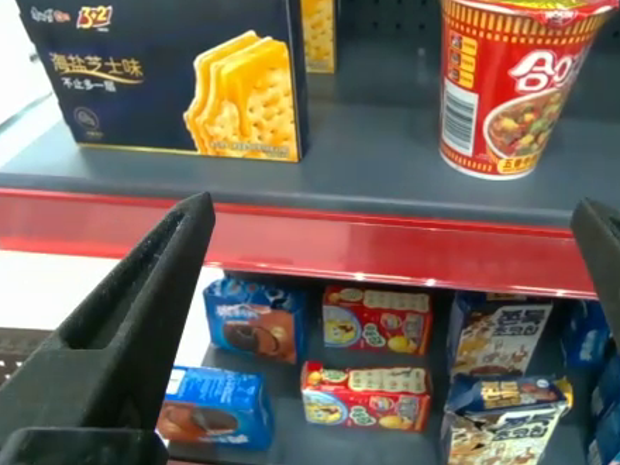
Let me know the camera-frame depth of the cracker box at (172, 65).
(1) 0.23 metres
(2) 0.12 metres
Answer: 1
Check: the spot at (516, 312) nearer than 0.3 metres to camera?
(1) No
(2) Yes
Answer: 1
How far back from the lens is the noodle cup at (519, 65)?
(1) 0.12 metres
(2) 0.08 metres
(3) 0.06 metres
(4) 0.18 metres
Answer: 4
